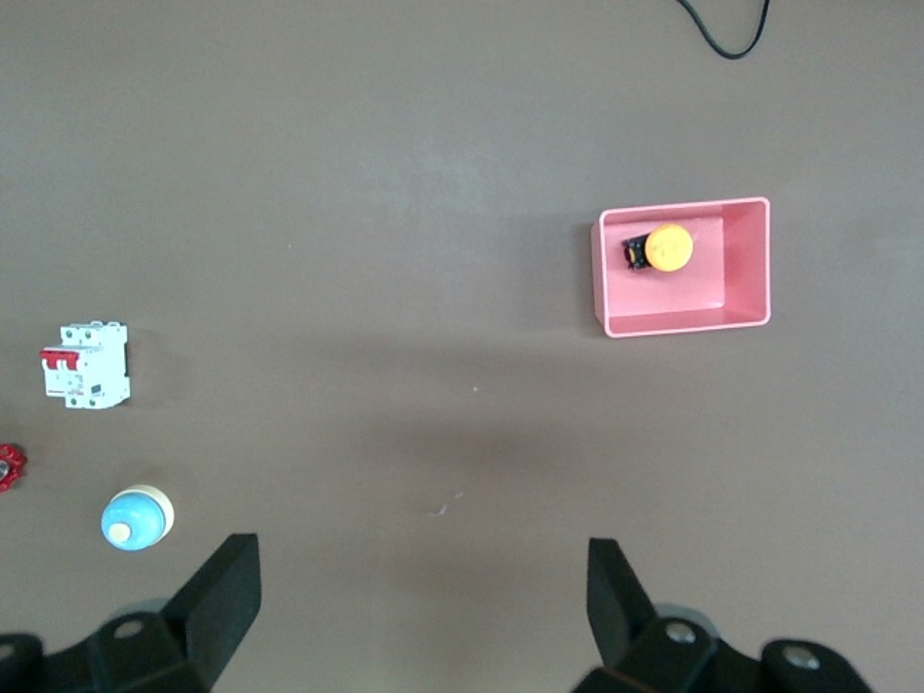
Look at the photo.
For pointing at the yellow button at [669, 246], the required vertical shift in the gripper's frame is up.
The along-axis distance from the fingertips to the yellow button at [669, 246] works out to 31.2 cm.
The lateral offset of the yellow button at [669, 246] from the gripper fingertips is 18.3 cm to the right.
